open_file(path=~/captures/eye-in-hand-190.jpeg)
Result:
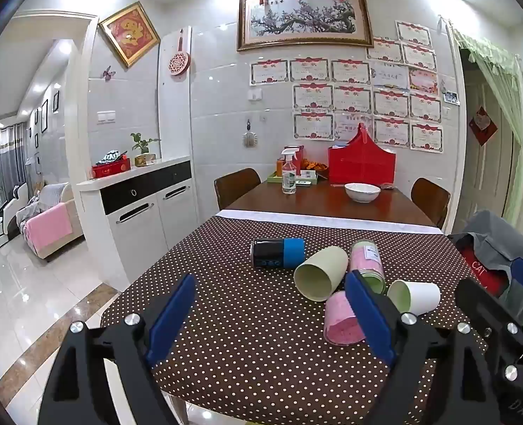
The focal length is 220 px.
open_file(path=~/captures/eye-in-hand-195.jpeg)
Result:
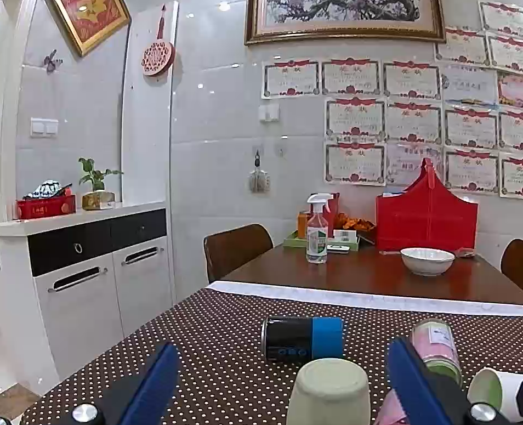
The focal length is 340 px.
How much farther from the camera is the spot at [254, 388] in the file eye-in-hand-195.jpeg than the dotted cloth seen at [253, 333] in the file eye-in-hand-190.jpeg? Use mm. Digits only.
83
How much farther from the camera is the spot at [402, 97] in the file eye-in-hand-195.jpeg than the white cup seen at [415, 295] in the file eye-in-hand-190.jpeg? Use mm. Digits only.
1129
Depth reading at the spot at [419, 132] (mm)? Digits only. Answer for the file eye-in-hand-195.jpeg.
1377
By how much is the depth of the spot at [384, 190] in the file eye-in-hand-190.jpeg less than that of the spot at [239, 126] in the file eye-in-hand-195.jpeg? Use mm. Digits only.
585
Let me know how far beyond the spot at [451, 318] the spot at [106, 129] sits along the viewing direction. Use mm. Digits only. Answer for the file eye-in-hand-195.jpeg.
1191
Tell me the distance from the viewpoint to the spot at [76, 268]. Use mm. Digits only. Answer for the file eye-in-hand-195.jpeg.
1205
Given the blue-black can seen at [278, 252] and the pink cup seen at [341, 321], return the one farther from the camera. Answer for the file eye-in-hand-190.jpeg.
blue-black can
